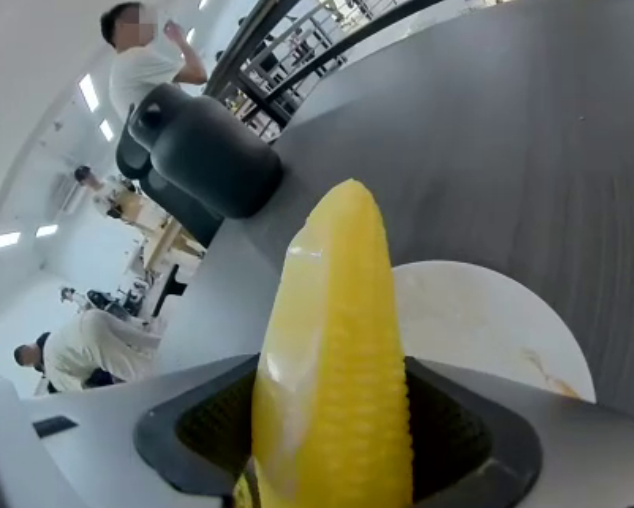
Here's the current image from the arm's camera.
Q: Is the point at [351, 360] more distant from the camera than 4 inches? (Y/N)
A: N
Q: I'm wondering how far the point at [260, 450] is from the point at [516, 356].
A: 4.3 inches
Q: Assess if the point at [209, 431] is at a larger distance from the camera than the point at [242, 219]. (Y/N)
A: N
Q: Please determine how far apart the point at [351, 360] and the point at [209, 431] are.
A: 2.2 inches
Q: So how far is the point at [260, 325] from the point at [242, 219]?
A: 8.6 inches
